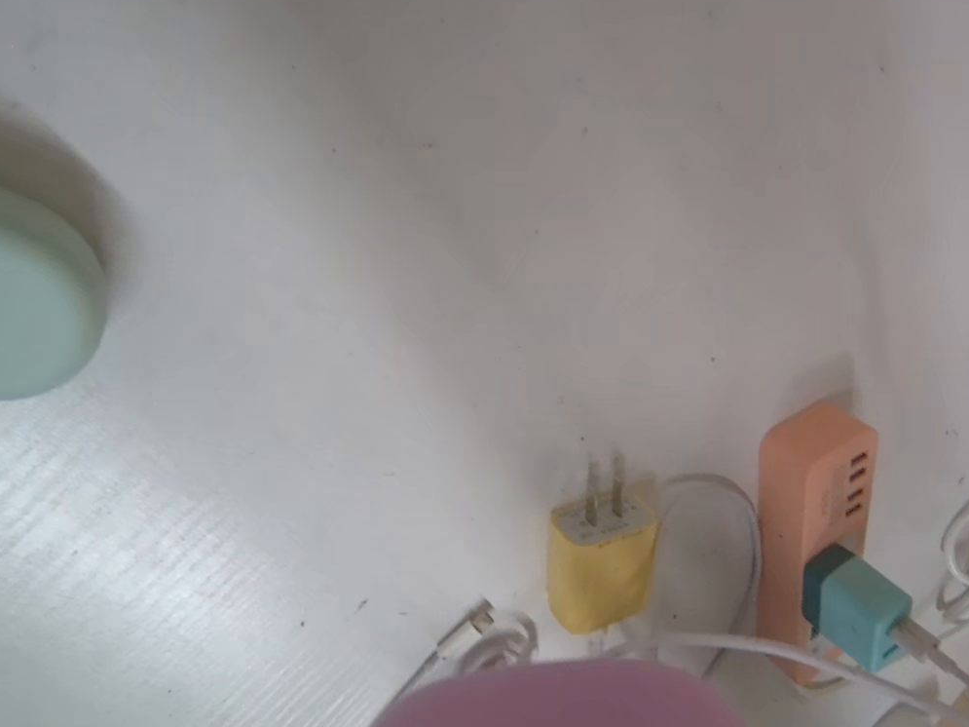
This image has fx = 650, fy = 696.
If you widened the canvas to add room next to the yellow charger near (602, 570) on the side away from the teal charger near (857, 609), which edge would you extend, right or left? left
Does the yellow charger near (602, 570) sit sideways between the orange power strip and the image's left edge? yes
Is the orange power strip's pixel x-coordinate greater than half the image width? yes
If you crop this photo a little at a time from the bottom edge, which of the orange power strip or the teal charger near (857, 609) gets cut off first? the teal charger
